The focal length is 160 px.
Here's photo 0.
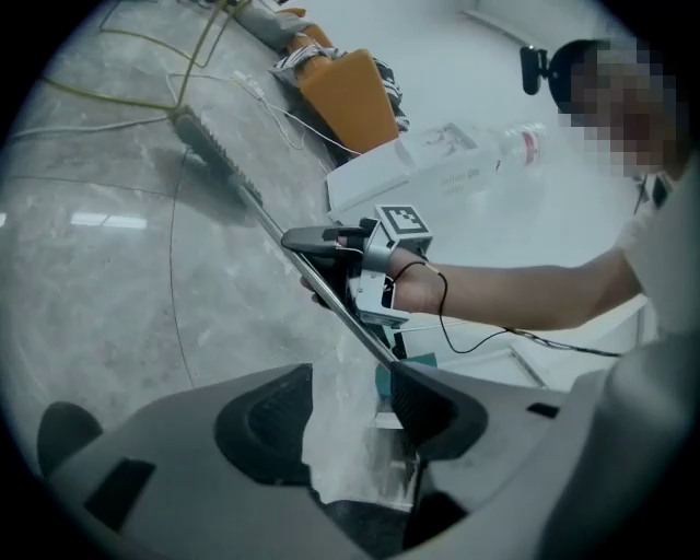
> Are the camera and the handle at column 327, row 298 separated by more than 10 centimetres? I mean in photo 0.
yes
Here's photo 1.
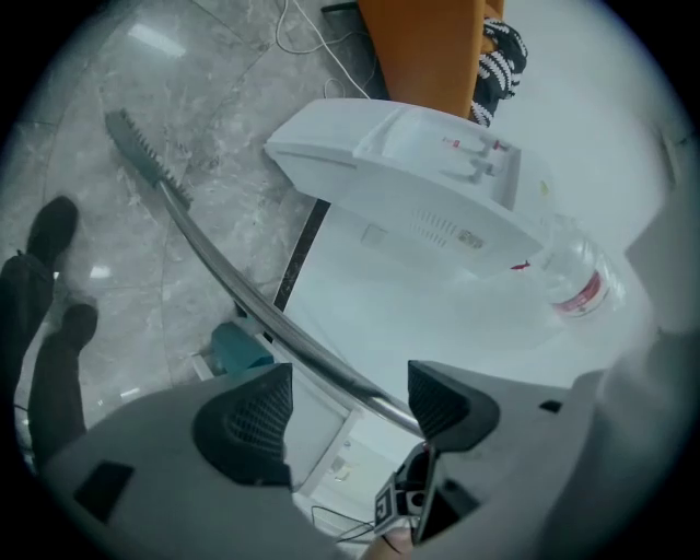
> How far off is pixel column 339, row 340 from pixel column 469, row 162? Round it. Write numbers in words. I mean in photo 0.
ninety-two centimetres
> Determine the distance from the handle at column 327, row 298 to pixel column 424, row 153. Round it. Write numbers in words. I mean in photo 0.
eighty centimetres
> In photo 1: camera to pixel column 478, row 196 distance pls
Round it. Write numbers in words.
twenty-five centimetres
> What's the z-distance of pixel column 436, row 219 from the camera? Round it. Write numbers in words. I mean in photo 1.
thirty-seven centimetres
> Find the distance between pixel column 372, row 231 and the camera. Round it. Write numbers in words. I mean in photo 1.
seventy-four centimetres
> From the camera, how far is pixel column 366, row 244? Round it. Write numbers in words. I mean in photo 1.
seventy-six centimetres
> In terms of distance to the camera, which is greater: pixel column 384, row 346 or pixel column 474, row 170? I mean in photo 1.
pixel column 384, row 346
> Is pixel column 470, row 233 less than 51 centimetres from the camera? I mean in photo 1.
yes
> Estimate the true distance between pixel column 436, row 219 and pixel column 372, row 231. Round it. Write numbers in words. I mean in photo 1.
forty centimetres
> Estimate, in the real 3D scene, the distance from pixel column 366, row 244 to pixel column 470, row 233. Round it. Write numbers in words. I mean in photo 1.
forty-eight centimetres
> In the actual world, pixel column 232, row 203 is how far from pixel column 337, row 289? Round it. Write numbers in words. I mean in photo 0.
thirty-five centimetres
